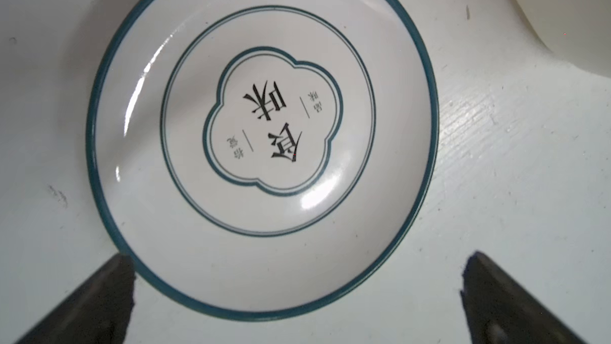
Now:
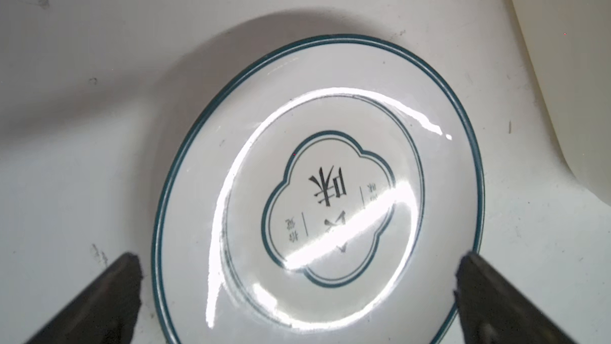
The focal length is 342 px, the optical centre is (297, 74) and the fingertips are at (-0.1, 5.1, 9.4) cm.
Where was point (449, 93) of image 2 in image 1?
out of view
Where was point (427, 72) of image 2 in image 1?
out of view
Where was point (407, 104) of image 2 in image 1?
[336, 6]
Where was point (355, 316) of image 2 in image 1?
[318, 219]
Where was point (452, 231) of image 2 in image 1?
[409, 129]
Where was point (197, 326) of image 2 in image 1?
[155, 244]
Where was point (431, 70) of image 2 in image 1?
out of view
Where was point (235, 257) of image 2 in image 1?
[182, 180]
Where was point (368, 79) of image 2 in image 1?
out of view
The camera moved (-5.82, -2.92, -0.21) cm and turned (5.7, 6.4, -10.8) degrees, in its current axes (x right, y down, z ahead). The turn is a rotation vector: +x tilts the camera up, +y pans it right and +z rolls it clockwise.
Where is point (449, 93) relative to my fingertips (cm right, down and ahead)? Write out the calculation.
Match in image 1: out of view, so can't triangulate
Estimated depth ≈ 19.1 cm
Right of the camera = (x − centre x) × depth ÷ focal length = (449 − 297) × 19.1 ÷ 342 = 8.5 cm
Down from the camera = (y − centre y) × depth ÷ focal length = (93 − 74) × 19.1 ÷ 342 = 1.1 cm
From the fingertips = (right, down, depth) − fingertips = (8.5, 1.1, 19.1) − (-0.1, 5.1, 9.4) = (8.6, -4.0, 9.7) cm
Would closing now pinch that exact spot? no
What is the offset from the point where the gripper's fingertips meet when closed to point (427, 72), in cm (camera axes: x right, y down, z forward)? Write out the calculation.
Match in image 1: out of view, so can't triangulate
Estimated depth ≈ 18.6 cm
Right of the camera = (x − centre x) × depth ÷ focal length = (427 − 297) × 18.6 ÷ 342 = 7.1 cm
Down from the camera = (y − centre y) × depth ÷ focal length = (72 − 74) × 18.6 ÷ 342 = -0.1 cm
From the fingertips = (right, down, depth) − fingertips = (7.1, -0.1, 18.6) − (-0.1, 5.1, 9.4) = (7.2, -5.2, 9.2) cm
Would closing now pinch that exact spot? no
